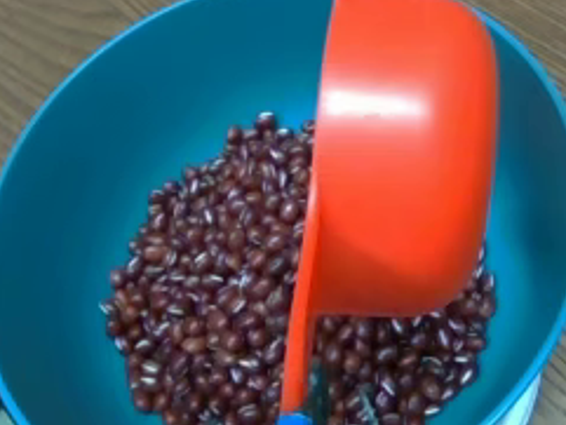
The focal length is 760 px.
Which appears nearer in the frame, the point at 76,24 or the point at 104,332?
the point at 104,332

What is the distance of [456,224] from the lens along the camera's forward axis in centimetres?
12.3

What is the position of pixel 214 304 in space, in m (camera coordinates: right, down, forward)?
(-0.021, 0.029, 0.244)

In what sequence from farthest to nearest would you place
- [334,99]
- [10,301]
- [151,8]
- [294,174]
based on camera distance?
[151,8], [294,174], [10,301], [334,99]

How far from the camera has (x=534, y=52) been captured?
0.338 meters

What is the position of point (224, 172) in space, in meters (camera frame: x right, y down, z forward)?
(-0.021, -0.014, 0.275)

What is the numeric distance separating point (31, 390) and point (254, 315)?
0.068 meters

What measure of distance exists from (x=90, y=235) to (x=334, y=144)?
15.8cm

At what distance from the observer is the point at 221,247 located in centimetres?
25.5

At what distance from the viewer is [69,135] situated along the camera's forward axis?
0.811 feet

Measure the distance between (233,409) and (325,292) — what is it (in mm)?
112

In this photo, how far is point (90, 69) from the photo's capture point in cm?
24.6

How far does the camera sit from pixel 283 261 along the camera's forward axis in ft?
0.795

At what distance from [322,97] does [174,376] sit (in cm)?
14.2

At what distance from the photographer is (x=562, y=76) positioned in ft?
1.077

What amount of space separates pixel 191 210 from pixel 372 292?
0.151 metres

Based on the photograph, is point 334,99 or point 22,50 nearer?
point 334,99

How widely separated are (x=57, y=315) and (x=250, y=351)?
0.060 m

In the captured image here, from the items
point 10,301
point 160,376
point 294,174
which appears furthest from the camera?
point 294,174

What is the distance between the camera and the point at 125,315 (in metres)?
0.252

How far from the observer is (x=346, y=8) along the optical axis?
129 millimetres

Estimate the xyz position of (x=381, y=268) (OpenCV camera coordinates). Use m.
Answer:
(0.016, 0.009, 0.125)

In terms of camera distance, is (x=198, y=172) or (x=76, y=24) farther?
(x=76, y=24)
